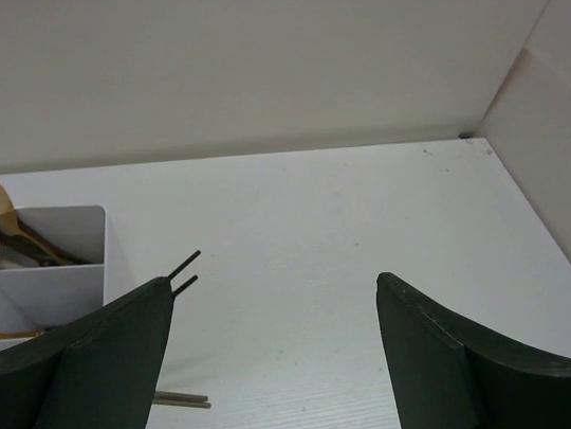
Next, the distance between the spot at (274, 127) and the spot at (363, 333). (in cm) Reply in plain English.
Looks like 30.3 cm.
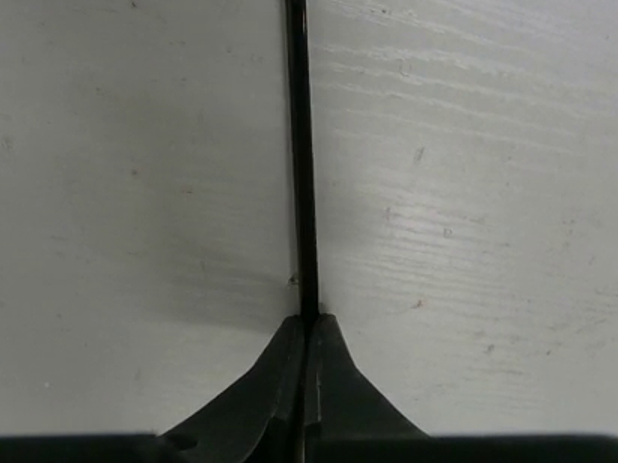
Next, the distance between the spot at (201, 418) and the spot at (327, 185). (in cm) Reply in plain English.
Looks like 6.4 cm.
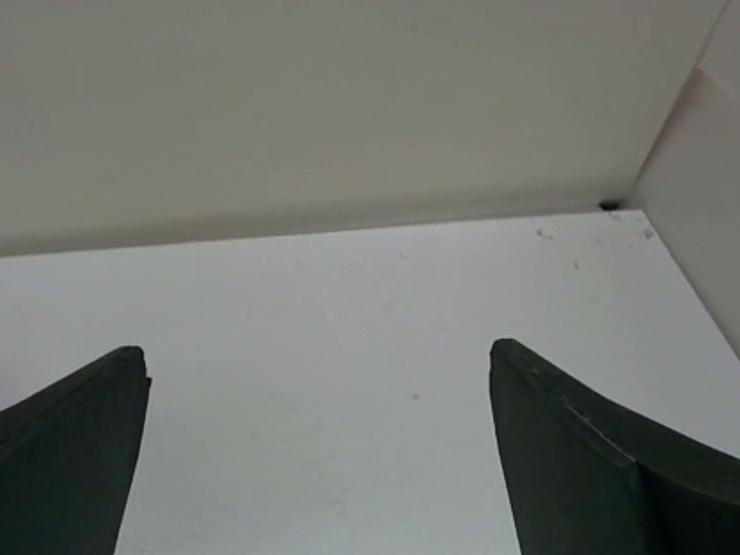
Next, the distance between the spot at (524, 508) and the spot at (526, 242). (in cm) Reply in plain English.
Looks like 51.4 cm.
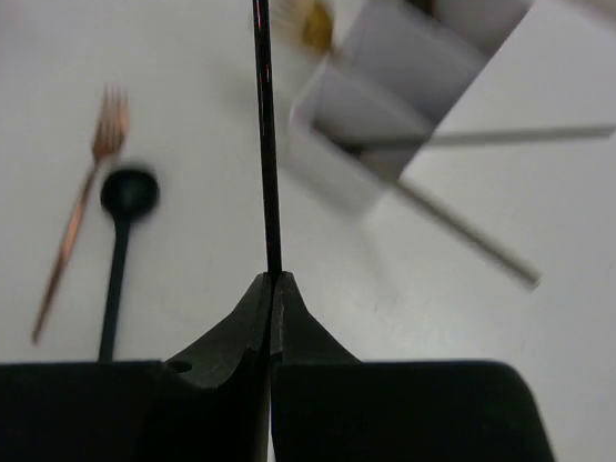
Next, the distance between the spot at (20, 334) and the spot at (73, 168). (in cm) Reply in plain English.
Looks like 14.7 cm.
